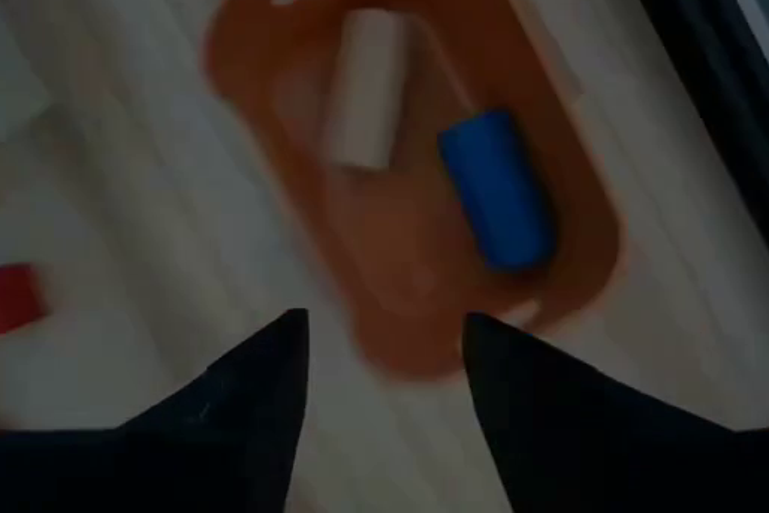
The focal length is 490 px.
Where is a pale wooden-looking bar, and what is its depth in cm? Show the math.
Pixel: (364, 88)
Edge pixels: (355, 165), (383, 12)
Size in the image = sqrt((383 - 355)^2 + (165 - 12)^2) = 156 px
Physical size ≈ 6.1 cm
Depth = focal length * physical size / size in the image = 490 * 6.1 / 156 = 19.2 cm
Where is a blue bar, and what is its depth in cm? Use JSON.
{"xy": [495, 187], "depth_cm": 19.9}
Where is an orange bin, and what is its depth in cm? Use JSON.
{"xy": [566, 153], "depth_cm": 19.4}
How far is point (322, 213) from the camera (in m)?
0.230
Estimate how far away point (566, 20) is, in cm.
21.6
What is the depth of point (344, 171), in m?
0.227
